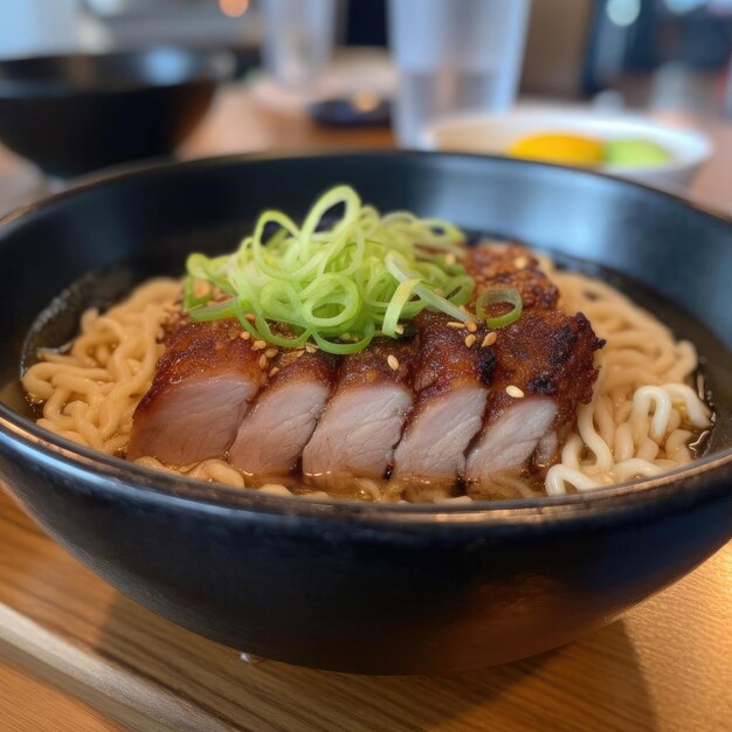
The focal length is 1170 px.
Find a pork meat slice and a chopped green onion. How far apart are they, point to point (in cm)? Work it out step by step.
Pork meat slice: at (444, 401), depth ≈ 31.6 cm
Chopped green onion: at (336, 275), depth ≈ 32.6 cm
Offset across the image ≈ 4.6 cm
Depth offset = 32.6 - 31.6 = 1.0 cm
Total distance = √(offset across the image² + depth offset²) = √(4.6² + 1.0²) = 4.7 cm
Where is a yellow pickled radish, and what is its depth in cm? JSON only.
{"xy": [560, 149], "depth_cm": 51.5}
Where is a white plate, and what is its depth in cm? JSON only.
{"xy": [578, 123], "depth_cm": 55.8}
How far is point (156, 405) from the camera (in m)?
0.32
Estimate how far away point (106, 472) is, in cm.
25.5
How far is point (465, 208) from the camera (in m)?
0.42
